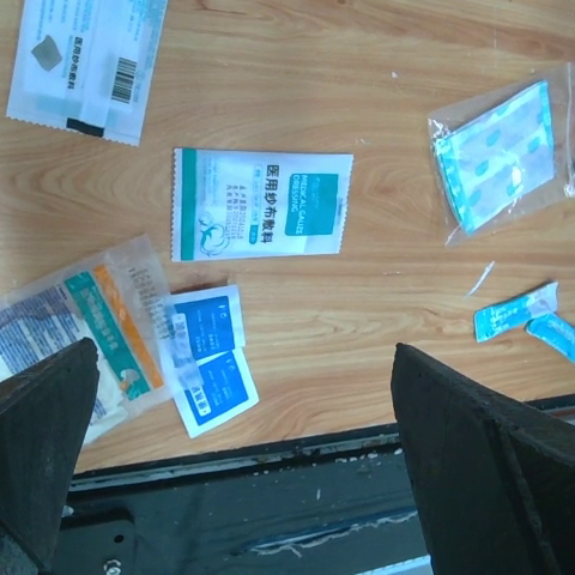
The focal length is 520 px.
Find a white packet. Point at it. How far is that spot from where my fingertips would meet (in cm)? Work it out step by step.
Where the fingertips would meet: at (241, 353), depth ≈ 14.9 cm
White packet: at (260, 200), depth ≈ 28.5 cm
Forward = object depth - fingertip depth = 28.5 - 14.9 = 13.6 cm
Right of the fingertips ≈ 0.9 cm
Down from the fingertips ≈ -6.8 cm
Total distance = sqrt(forward^2 + right^2 + down^2) = sqrt(13.6^2 + 0.9^2 + (-6.8)^2) = 15.2 cm
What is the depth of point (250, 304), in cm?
30.9
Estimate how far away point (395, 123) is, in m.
0.303
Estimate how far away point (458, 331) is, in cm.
37.8
